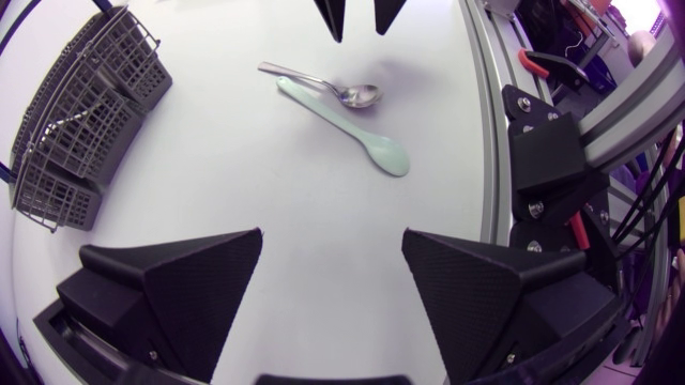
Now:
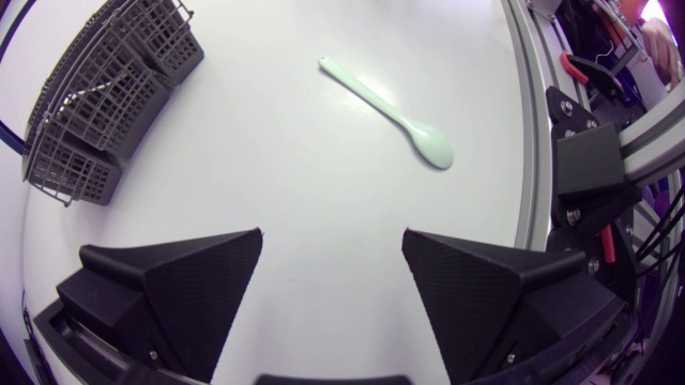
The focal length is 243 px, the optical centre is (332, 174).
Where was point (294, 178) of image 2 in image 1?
[259, 195]
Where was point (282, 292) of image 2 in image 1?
[256, 303]
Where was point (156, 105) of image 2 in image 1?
[130, 132]
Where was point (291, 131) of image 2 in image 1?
[254, 151]
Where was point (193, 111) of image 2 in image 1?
[164, 137]
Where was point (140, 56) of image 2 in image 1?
[113, 85]
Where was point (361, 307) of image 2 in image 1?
[331, 313]
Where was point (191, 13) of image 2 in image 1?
[157, 42]
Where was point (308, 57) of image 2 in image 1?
[268, 79]
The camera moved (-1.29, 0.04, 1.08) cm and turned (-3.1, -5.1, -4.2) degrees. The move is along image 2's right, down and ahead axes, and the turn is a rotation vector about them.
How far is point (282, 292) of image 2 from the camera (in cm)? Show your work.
Same point in image 1: (256, 303)
Lens distortion: too large to triangulate
Depth by eye ≈ 14.8 cm
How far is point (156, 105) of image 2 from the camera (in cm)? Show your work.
Same point in image 1: (130, 132)
Lens distortion: too large to triangulate
Depth by eye ≈ 19.7 cm
